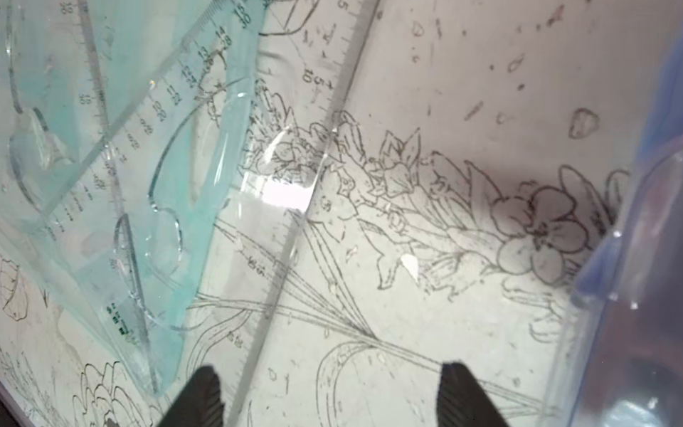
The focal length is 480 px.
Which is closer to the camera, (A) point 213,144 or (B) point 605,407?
(B) point 605,407

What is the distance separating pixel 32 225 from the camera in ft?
0.939

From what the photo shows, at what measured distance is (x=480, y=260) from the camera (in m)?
0.127

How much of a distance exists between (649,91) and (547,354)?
0.063 metres

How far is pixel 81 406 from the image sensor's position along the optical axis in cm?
30.6

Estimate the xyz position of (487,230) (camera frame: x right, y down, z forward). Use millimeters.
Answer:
(36, 3, 124)

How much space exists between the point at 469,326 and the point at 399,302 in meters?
0.021

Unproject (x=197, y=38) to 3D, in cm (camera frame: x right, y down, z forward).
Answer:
(-5.2, -5.8, 16.3)

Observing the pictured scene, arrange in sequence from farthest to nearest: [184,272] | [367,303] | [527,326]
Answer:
[184,272]
[367,303]
[527,326]

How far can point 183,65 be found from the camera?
171 millimetres

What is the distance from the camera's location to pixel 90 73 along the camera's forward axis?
20.9 cm

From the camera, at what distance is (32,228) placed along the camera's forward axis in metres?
0.288

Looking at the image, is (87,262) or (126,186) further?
(87,262)

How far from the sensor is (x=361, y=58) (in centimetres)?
12.9

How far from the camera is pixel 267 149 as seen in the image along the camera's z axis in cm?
15.9

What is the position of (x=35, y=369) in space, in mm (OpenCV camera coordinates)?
(-205, 94, 338)

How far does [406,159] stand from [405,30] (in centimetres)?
3.2

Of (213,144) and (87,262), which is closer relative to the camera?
(213,144)

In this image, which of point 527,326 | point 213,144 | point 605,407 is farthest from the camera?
point 213,144

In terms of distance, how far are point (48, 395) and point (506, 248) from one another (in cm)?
33.4

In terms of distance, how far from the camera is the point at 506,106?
11.1cm

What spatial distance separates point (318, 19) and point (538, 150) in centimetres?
6.8

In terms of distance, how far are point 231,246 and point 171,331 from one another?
0.064m
